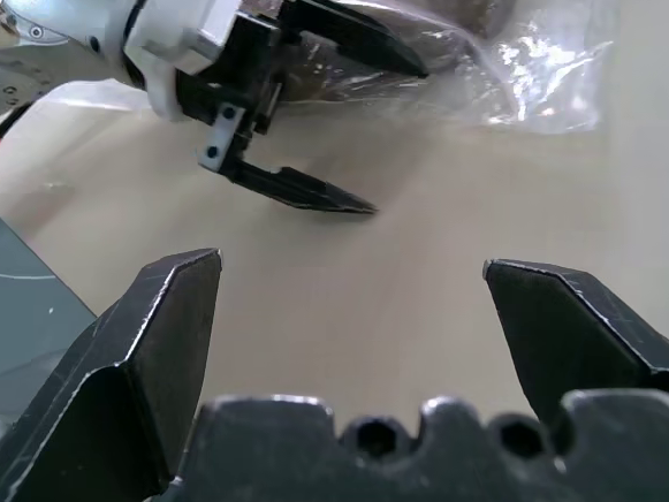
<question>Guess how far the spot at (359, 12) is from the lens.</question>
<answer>About 222 mm.</answer>
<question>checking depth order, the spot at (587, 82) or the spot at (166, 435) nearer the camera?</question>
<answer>The spot at (166, 435).</answer>
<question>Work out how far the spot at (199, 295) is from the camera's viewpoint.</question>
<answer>About 85 mm.</answer>
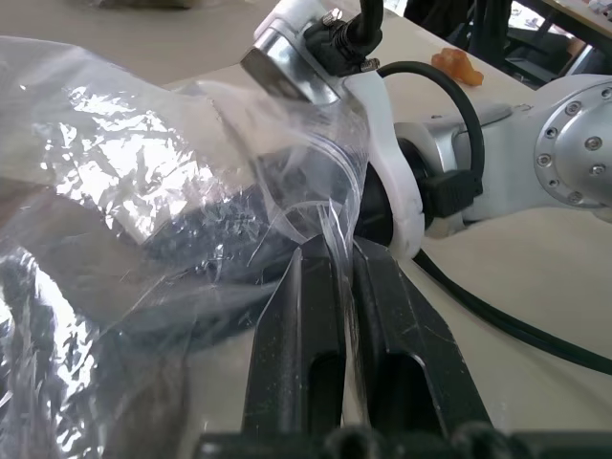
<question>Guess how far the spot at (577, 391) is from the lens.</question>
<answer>About 193 mm.</answer>
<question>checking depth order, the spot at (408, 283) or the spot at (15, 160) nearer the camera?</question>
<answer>The spot at (408, 283).</answer>
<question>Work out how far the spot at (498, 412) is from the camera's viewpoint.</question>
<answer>About 171 mm.</answer>
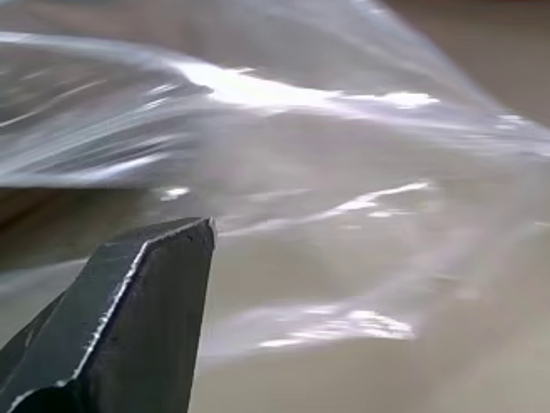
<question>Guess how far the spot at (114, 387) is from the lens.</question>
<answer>About 66 mm.</answer>
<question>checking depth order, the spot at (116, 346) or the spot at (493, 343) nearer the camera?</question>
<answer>The spot at (116, 346).</answer>
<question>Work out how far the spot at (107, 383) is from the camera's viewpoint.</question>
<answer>About 65 mm.</answer>
